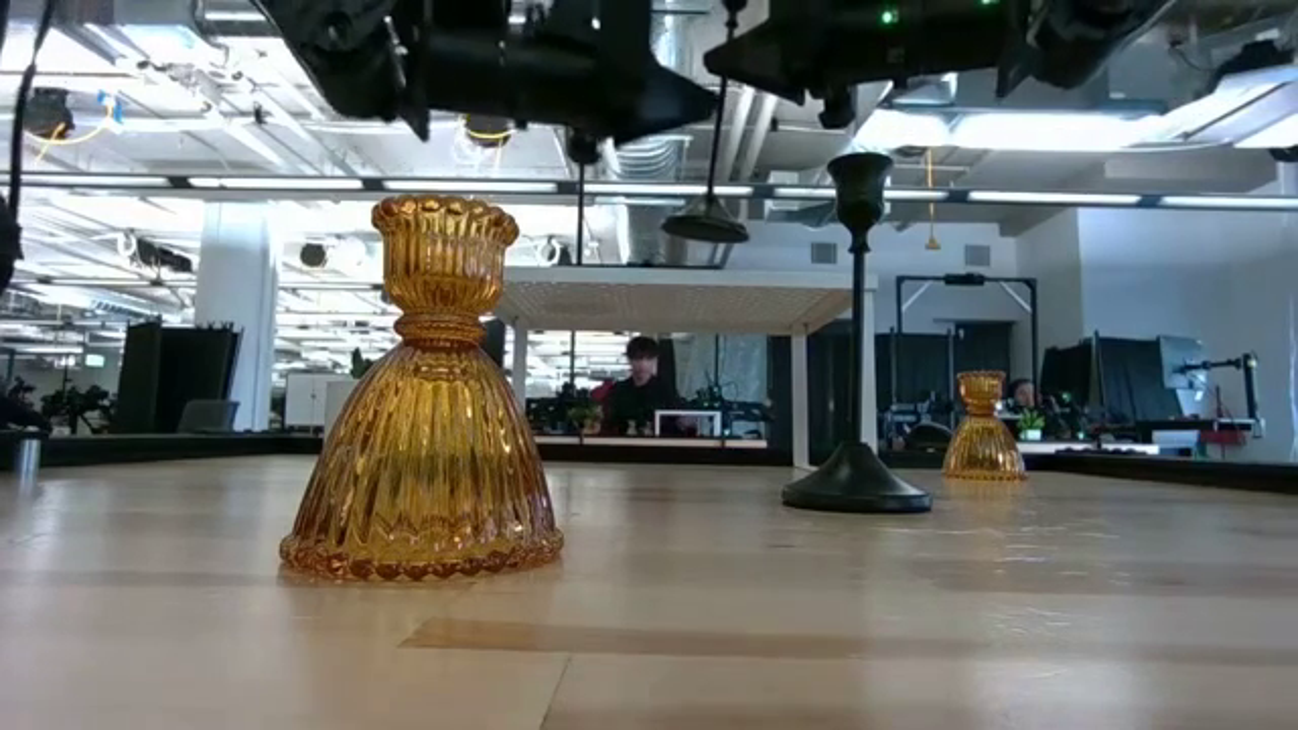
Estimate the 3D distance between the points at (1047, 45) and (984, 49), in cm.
4.0
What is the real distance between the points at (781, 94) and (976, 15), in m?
0.138
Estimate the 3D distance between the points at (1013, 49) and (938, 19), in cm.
5.0
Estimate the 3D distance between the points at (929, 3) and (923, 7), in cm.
0.4
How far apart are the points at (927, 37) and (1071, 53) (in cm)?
8.7
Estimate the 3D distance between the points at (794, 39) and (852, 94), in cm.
15.1
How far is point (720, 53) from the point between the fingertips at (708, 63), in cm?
1.5
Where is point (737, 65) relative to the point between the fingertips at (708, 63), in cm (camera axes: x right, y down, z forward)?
1.9, 1.1, -2.2
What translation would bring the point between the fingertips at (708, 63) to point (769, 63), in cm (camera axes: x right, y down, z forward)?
4.0, 1.9, -4.1
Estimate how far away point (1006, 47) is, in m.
0.410
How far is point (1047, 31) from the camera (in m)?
0.414
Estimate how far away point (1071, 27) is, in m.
0.402
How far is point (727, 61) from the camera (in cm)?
49.9
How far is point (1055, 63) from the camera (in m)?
0.428
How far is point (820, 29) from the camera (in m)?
0.410
